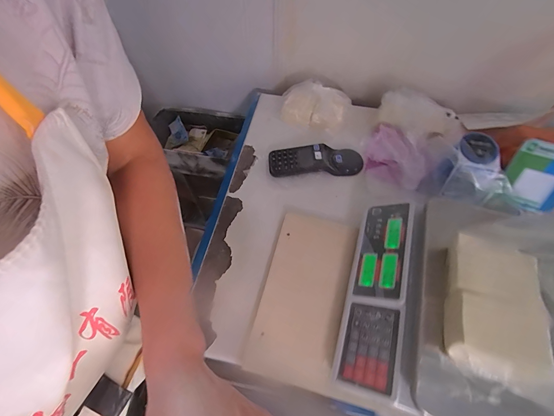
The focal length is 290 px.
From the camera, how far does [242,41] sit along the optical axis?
77.5 centimetres

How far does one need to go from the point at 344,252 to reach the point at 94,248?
0.427 meters

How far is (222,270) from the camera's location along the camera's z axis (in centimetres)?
55.4

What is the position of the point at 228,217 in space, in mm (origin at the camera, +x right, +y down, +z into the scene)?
(-105, 20, 620)

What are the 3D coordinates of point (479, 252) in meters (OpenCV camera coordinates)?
(0.264, 0.058, 0.376)

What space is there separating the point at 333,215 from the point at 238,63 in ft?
1.769

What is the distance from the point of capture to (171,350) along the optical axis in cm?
26.8

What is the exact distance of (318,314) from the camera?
0.509 meters

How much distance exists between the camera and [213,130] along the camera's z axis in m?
1.053

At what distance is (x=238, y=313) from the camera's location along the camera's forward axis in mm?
511

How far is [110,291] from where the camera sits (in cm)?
26.4

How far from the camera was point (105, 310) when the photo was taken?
0.865 ft

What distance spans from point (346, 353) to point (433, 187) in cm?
39.9

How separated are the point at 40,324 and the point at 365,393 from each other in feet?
1.296

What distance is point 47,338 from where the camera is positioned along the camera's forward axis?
7.22 inches

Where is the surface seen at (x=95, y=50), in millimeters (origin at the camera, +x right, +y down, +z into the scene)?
(-145, -126, 229)

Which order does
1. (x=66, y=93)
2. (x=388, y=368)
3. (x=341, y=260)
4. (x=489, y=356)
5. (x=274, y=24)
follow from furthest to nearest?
(x=274, y=24)
(x=341, y=260)
(x=388, y=368)
(x=489, y=356)
(x=66, y=93)

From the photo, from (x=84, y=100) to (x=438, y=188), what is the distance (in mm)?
637

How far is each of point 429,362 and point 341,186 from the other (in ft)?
1.217

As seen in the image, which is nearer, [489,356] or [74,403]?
[74,403]

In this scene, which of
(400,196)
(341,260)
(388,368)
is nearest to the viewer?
(388,368)

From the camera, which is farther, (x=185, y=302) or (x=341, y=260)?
(x=341, y=260)

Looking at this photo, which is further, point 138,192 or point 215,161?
point 215,161
